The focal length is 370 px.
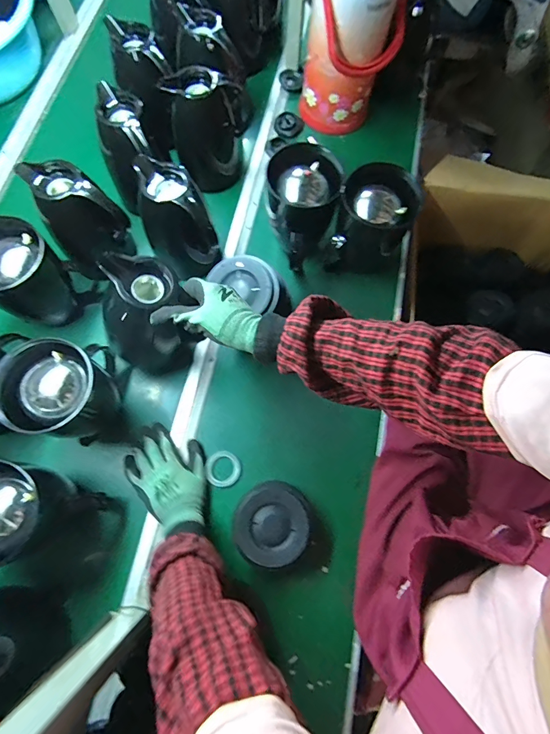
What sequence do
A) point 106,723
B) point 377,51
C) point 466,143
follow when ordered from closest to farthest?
point 106,723, point 377,51, point 466,143

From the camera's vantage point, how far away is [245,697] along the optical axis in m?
0.283

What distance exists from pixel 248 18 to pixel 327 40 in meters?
0.259

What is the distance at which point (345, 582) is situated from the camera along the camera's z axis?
0.590 metres

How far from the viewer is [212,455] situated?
634 millimetres

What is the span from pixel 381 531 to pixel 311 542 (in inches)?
4.95

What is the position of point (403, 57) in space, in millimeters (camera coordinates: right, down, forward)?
(300, -720, 862)

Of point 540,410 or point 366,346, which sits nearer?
point 540,410

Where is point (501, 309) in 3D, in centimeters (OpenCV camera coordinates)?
(60.0, -15.3, 97.8)

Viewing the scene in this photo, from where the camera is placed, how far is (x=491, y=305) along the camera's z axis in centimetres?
98.5

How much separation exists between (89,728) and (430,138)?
1.636m

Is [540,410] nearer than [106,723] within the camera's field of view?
Yes

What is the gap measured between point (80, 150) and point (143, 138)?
1.631 ft

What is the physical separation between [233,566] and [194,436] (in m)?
0.220

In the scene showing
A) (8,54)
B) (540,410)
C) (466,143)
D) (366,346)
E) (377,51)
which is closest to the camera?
(540,410)

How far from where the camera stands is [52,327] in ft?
2.202

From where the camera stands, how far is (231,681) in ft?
0.964

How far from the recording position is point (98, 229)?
65.1 cm

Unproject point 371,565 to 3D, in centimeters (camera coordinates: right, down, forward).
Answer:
(13.9, 28.6, 53.2)

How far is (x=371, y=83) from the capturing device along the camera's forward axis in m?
0.765

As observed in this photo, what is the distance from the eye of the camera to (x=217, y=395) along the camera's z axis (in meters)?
0.674

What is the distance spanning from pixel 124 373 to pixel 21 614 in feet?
1.307

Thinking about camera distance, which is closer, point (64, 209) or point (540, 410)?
point (540, 410)
